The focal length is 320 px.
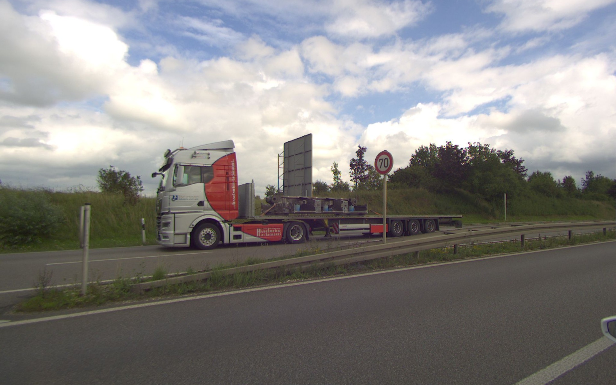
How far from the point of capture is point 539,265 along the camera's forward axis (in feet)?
24.5

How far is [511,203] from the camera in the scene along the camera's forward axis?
47732 mm

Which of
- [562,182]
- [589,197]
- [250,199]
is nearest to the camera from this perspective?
[250,199]

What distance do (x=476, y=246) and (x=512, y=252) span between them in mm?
1200

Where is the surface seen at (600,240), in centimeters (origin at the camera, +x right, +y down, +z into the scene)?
(1148, 175, 1249)

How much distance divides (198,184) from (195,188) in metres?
0.18

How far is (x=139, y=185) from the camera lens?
25089mm

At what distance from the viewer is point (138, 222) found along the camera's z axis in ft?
55.1

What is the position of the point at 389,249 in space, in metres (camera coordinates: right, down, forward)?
(1.97, 1.32, 7.90)

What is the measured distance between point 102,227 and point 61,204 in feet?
6.38

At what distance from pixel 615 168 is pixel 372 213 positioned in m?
87.3

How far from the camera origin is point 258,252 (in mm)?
9597

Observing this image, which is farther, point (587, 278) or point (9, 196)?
point (9, 196)

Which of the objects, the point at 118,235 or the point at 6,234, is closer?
the point at 6,234

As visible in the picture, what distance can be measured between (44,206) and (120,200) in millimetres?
3964

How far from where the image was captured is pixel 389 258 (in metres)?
7.44

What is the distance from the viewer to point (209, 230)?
11621 millimetres

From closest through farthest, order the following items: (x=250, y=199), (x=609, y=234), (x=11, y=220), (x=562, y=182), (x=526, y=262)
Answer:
(x=526, y=262), (x=250, y=199), (x=11, y=220), (x=609, y=234), (x=562, y=182)

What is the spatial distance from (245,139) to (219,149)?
1.05 m

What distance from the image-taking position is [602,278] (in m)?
6.34

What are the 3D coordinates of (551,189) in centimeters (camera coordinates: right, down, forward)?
(4689, -110, 6150)

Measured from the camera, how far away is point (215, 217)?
11342mm

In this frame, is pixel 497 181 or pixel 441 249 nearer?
pixel 441 249
